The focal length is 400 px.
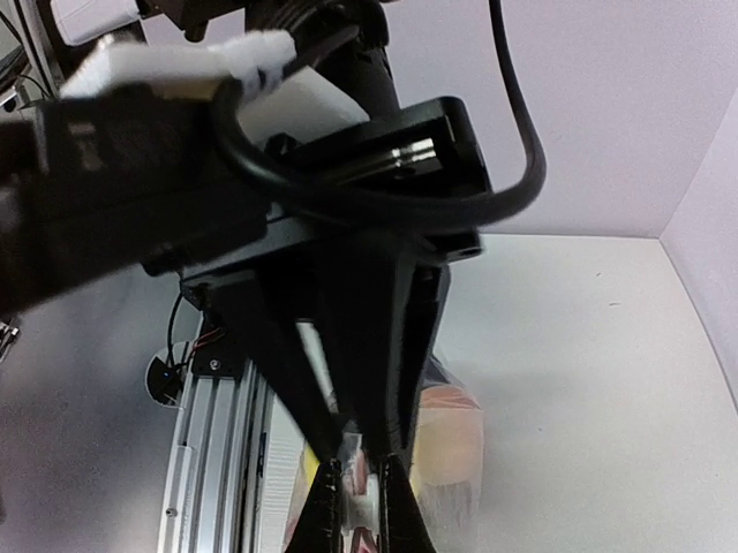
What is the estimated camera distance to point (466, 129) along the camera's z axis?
0.092 m

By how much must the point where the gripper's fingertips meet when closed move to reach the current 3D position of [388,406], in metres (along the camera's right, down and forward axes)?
(0.008, -0.019, 0.006)

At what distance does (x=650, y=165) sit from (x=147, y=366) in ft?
2.844

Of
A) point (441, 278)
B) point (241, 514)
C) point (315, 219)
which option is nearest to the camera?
point (315, 219)

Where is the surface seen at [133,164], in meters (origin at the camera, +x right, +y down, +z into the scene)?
(-0.026, -0.013, 0.039)

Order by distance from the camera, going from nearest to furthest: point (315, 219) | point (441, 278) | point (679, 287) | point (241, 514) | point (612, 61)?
point (315, 219)
point (441, 278)
point (241, 514)
point (612, 61)
point (679, 287)

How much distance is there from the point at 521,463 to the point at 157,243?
0.478 metres

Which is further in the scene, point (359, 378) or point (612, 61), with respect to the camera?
point (612, 61)

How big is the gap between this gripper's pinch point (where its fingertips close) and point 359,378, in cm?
2.7

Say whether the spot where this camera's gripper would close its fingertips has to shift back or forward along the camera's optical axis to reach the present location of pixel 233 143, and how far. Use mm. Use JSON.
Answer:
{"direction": "back", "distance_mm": 41}

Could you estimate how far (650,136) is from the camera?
1.642 ft

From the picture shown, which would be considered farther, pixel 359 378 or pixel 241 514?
pixel 241 514

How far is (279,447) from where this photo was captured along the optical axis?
43.5cm

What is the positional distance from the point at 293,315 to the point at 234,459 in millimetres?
386

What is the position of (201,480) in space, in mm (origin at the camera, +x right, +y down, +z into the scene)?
(-187, 238, 397)

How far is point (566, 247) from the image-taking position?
2.074 ft

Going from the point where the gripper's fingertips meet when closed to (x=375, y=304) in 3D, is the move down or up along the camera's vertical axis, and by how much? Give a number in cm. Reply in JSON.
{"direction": "up", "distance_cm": 4.6}

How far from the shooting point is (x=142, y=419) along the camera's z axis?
17.51 inches

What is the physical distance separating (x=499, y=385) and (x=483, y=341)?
0.068 meters

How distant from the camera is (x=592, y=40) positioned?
0.405 m

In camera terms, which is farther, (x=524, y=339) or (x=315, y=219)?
(x=524, y=339)

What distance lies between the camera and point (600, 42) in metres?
0.404

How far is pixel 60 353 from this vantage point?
0.507 m

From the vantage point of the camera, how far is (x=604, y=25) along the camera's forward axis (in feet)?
1.263

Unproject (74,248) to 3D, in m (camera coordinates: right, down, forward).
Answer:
(-0.029, -0.003, 0.033)

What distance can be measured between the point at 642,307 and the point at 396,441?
2.071 feet

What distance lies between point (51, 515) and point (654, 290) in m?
0.990
